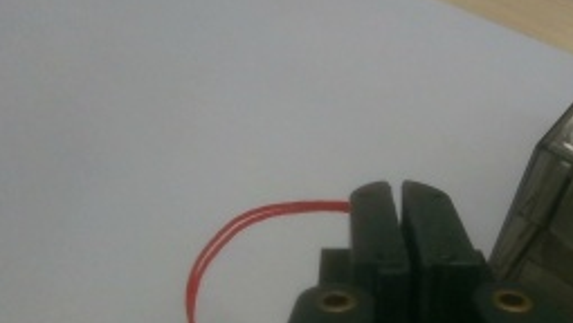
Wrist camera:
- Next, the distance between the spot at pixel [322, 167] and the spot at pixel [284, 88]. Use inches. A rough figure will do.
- I'd say 3 inches.
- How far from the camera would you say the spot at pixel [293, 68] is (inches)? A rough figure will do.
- 12 inches from the camera.
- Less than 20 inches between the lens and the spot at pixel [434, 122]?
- yes
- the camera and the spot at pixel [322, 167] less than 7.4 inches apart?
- no
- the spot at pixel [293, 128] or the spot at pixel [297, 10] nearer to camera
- The spot at pixel [293, 128], I think.
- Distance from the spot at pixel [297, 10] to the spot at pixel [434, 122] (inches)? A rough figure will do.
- Around 5 inches.
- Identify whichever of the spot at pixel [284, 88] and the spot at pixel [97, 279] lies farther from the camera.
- Looks like the spot at pixel [284, 88].
